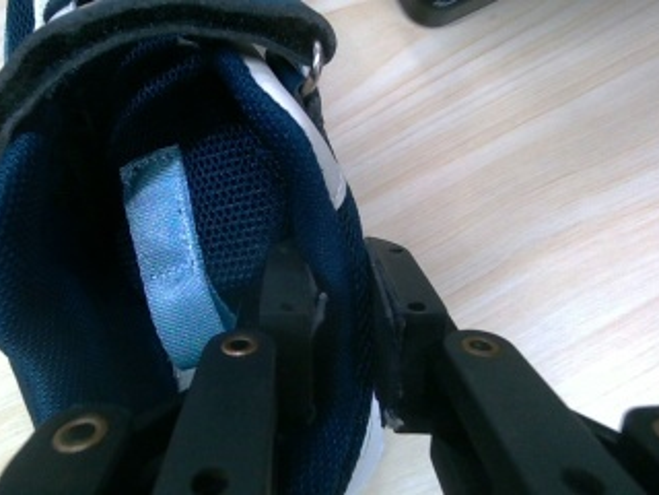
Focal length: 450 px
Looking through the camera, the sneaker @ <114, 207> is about 4.6 inches away.
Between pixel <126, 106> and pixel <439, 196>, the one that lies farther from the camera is pixel <439, 196>.
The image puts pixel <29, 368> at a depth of 3.3 inches.
